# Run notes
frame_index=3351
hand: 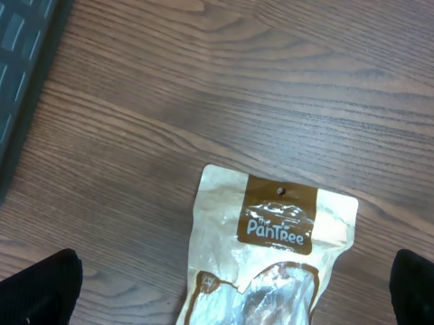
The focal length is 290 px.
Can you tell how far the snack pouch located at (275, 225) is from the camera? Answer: 26.6 cm
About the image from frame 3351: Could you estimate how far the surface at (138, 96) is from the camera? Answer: 29.0 cm
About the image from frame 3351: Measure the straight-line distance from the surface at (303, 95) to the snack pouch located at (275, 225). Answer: 12.8 cm
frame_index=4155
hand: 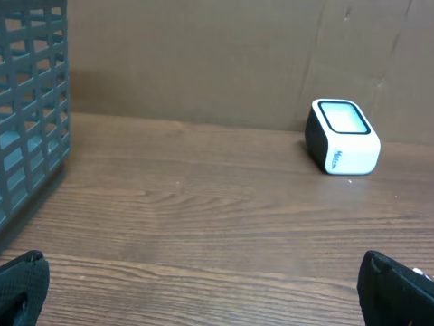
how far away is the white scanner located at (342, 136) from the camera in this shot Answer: 47.1 cm
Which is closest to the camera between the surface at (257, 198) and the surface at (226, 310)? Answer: the surface at (226, 310)
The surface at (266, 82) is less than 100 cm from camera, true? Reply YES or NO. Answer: YES
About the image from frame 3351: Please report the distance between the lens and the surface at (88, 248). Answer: 29.8 cm
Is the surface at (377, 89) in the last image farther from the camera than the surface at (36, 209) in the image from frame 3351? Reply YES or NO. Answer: YES
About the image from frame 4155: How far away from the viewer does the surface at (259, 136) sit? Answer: 59.2 cm
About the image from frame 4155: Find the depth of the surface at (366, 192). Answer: 45.8 cm
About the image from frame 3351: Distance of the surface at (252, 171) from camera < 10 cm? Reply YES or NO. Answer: NO
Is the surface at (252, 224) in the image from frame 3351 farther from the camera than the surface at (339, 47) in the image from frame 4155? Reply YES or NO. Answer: NO
